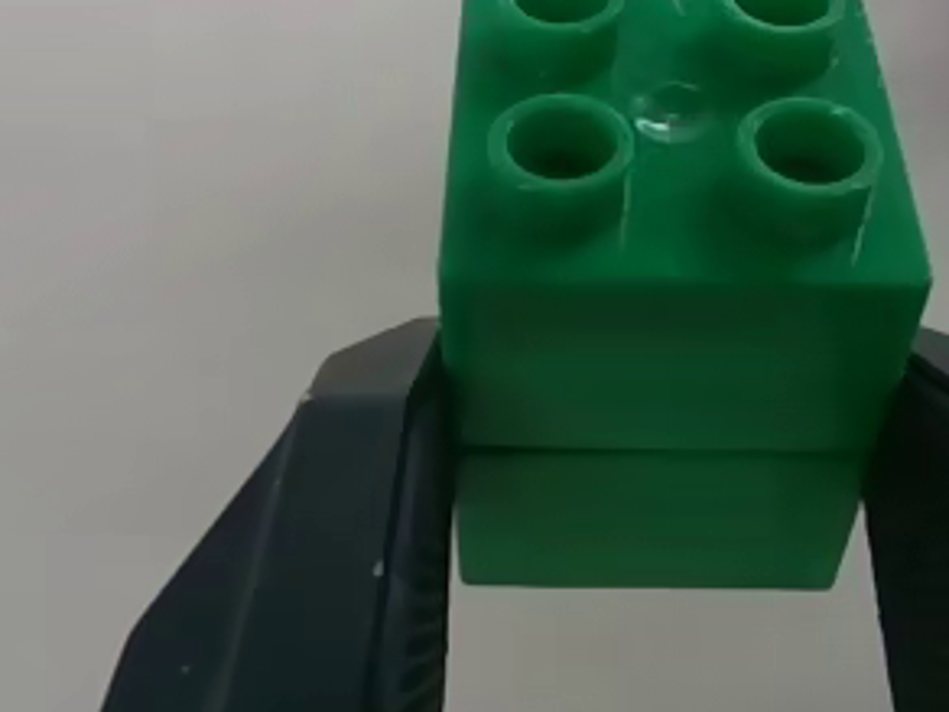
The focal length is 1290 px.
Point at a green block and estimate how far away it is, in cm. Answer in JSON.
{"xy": [684, 251], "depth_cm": 8.3}
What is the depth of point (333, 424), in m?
0.080
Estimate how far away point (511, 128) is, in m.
0.086
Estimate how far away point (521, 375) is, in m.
0.088
